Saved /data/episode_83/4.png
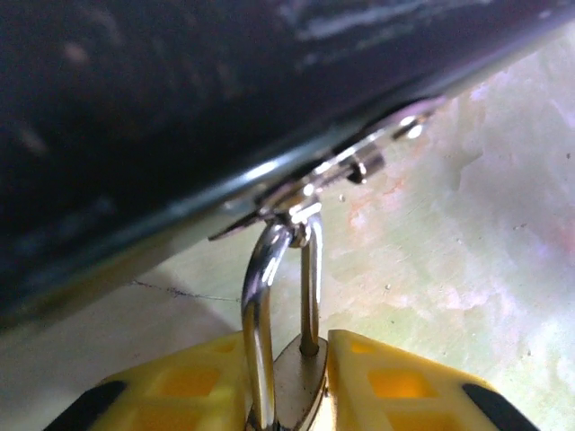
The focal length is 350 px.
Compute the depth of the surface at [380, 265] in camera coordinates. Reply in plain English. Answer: The surface at [380, 265] sits about 12.6cm away.
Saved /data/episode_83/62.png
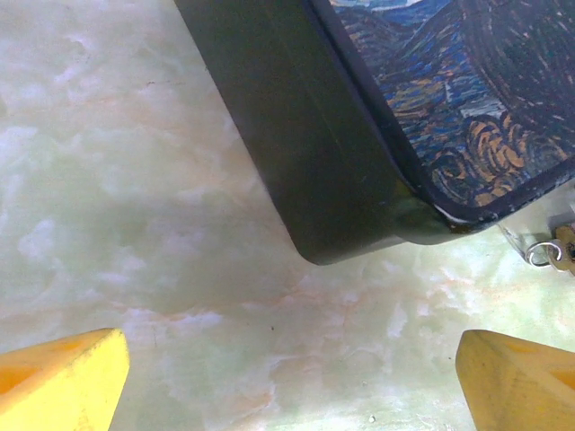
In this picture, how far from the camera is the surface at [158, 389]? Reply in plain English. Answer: Its depth is about 12.4cm.
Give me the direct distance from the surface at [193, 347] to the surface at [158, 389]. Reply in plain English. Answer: ~1.8cm
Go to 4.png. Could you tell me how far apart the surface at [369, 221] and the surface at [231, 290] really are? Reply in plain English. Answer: Somewhere around 5.6cm.
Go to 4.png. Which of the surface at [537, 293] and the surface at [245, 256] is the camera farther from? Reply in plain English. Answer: The surface at [537, 293] sits farther back.
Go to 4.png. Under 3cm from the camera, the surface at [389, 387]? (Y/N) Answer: N
